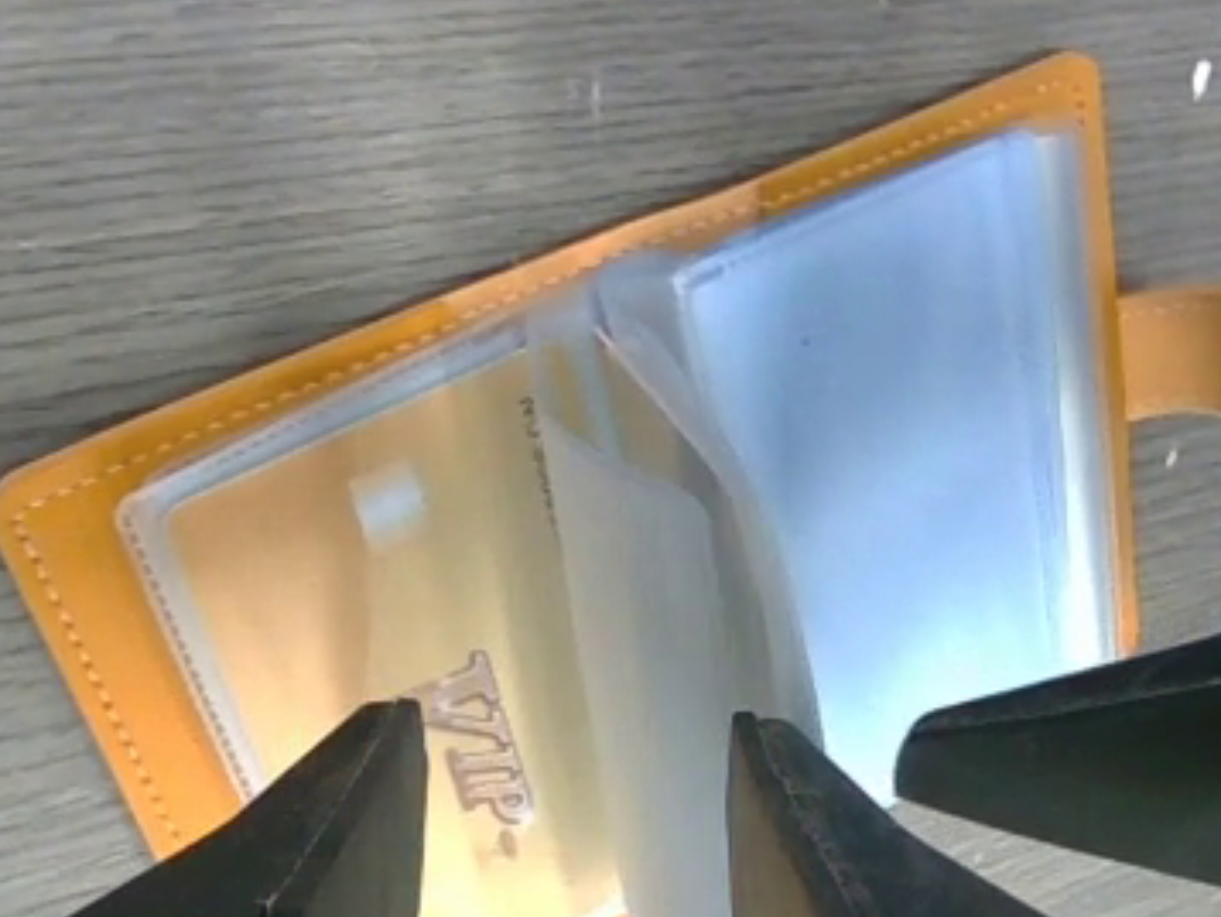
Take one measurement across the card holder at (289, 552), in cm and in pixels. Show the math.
Physical size ~ 15.6 cm
Opposite edges: (129, 801), (1117, 298)
Size in pixels = sqrt((1117 - 129)**2 + (801 - 298)**2) = 1109 px
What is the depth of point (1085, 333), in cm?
21.9
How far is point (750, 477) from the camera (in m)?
0.191
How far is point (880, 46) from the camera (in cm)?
19.5
